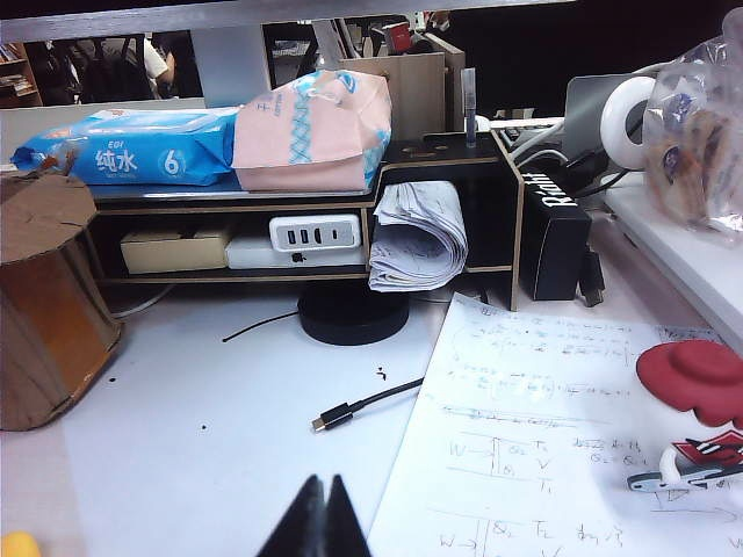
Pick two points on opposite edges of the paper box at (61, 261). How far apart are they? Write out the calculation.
True size ≈ 16.9 cm
Edges: (61, 174), (61, 414)
Size in the image = 414 − 174 = 240 px
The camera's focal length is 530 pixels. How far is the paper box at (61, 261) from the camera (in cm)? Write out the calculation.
Distance from the camera = focal length × true size ÷ size in the image = 530 × 16.9 ÷ 240 = 37.3 cm
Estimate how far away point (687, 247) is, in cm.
43.9
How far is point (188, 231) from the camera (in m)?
0.484
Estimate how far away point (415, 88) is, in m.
0.617
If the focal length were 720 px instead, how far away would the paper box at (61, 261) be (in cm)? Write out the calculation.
Distance from the camera = focal length × true size ÷ size in the image = 720 × 16.9 ÷ 240 = 50.7 cm
